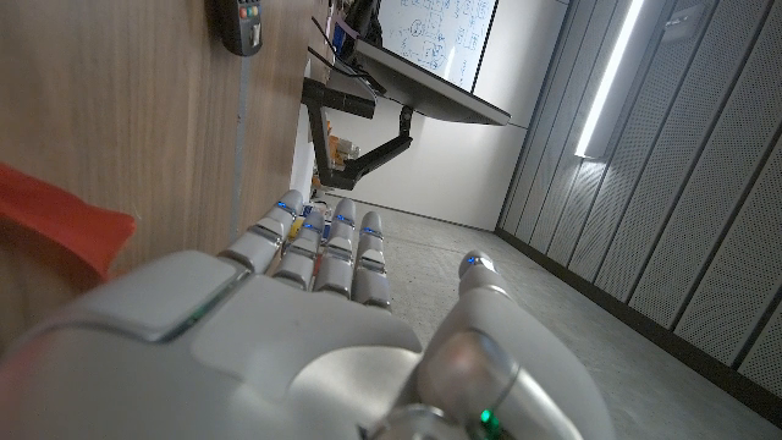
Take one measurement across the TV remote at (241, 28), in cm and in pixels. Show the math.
Actual size ≈ 3.0 cm
Edges: (218, 28), (260, 28)
Size in pixels = 260 − 218 = 42 px
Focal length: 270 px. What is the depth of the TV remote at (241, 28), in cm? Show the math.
Distance = focal length × actual size ÷ size in pixels = 270 × 3.0 ÷ 42 = 19.3 cm
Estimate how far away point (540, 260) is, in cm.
192.0
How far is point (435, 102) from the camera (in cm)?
63.5
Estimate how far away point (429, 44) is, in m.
1.83
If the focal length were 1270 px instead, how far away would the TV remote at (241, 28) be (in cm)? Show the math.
Distance = focal length × actual size ÷ size in pixels = 1270 × 3.0 ÷ 42 = 90.7 cm
